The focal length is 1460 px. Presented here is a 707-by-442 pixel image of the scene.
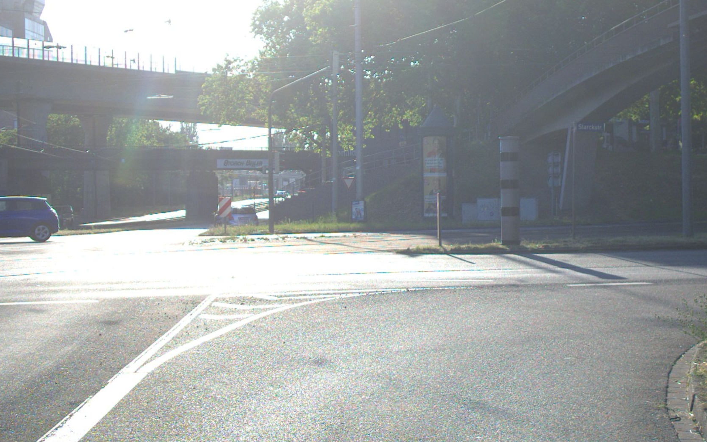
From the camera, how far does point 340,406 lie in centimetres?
1031

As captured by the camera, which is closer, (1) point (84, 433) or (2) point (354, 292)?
(1) point (84, 433)

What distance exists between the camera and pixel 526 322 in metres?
16.6

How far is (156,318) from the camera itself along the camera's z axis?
16.9 metres

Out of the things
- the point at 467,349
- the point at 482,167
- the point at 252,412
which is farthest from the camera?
the point at 482,167

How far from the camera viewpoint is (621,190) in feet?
242

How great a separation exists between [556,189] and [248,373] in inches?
2538

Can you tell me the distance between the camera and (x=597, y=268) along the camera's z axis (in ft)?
85.9

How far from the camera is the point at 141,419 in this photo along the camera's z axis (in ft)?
31.4

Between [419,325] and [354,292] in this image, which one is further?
[354,292]

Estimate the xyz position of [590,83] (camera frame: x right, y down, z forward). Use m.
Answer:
(10.37, -5.96, 63.68)

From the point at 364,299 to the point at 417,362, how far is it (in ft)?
22.4

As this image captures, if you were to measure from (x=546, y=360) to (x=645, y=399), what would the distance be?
2417 mm

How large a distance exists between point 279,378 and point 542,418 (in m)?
2.61

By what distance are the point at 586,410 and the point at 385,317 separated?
22.7 feet

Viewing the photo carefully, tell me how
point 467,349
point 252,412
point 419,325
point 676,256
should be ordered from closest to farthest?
point 252,412, point 467,349, point 419,325, point 676,256

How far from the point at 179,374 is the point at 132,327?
424 cm

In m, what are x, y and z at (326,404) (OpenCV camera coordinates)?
(-0.19, 1.29, 10.32)

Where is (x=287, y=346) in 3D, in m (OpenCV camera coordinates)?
(-0.62, 1.19, 13.92)

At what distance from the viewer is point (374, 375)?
11943 millimetres

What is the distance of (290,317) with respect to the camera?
1690cm

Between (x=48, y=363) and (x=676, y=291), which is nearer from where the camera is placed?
(x=48, y=363)

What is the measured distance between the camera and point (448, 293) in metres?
20.5
